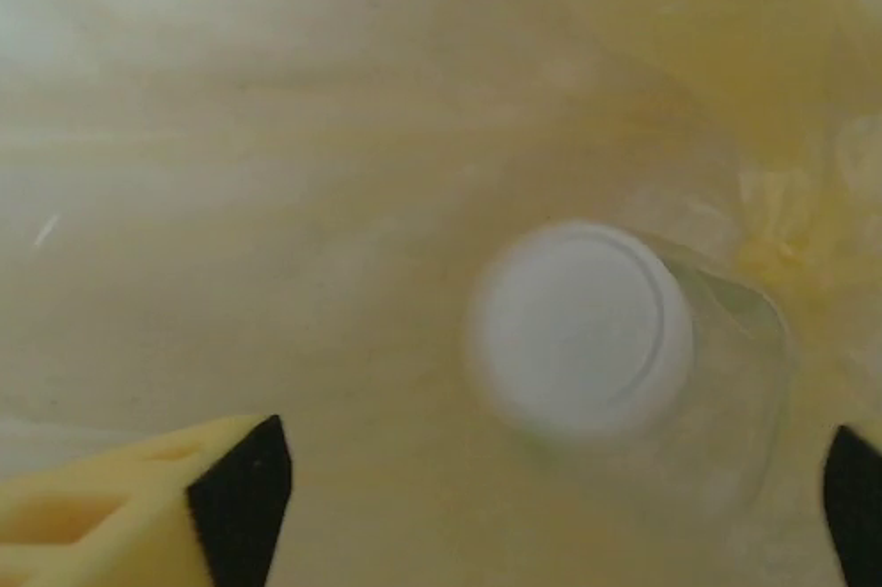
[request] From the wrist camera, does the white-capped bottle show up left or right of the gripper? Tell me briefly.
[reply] Right.
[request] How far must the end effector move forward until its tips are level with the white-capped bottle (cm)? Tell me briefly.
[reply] Estimated 14.9 centimeters.
